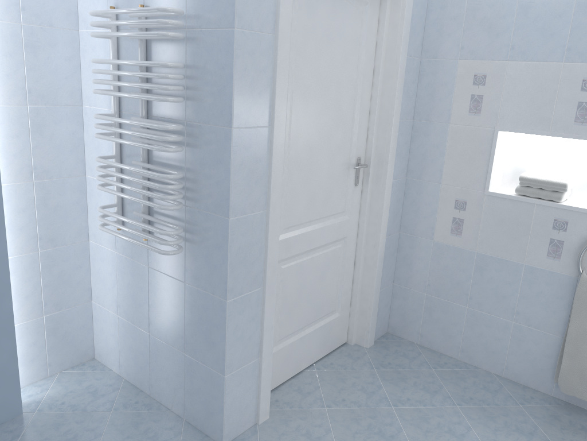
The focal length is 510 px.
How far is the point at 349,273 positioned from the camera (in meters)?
2.92

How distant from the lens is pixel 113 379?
2.57m

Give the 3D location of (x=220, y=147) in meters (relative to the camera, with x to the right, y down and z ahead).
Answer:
(-0.26, -0.27, 1.85)

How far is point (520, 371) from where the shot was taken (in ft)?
9.03

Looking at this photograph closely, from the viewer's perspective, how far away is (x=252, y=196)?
77.3 inches

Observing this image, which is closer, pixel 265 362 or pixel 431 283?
pixel 265 362

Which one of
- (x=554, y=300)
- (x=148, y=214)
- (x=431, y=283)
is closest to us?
(x=148, y=214)

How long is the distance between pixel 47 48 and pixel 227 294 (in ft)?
4.39

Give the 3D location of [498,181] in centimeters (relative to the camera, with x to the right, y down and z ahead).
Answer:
(112, -22, 279)

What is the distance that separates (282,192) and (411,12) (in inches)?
46.0

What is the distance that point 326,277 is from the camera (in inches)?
108

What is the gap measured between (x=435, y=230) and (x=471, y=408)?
96 cm

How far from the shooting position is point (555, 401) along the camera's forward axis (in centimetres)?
263

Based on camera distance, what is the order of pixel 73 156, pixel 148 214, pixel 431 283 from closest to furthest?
pixel 148 214
pixel 73 156
pixel 431 283

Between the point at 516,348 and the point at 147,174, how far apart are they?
2122mm

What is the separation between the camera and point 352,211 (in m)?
2.79

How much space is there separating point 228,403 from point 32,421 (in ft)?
2.91

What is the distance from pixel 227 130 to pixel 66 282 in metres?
1.30

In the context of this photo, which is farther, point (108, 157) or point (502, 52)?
point (502, 52)

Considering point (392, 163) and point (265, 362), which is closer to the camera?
point (265, 362)

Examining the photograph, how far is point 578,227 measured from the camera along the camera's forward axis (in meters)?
2.46

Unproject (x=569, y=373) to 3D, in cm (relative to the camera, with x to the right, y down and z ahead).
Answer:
(136, 75, 251)

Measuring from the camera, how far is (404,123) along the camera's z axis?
9.26 feet
